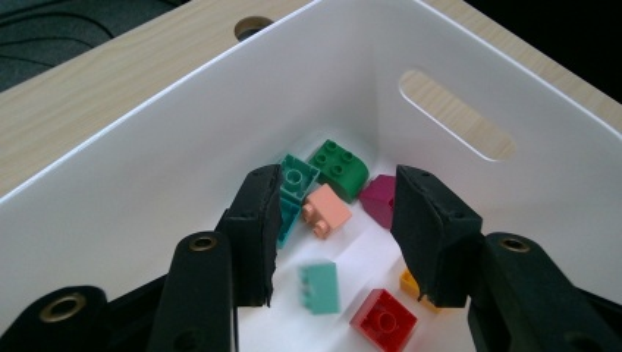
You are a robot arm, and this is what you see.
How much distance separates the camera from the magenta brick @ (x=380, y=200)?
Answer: Approx. 246 mm
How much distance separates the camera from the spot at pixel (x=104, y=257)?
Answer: Approx. 166 mm
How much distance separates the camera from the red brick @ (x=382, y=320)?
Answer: Approx. 221 mm
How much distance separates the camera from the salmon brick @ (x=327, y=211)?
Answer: Approx. 233 mm
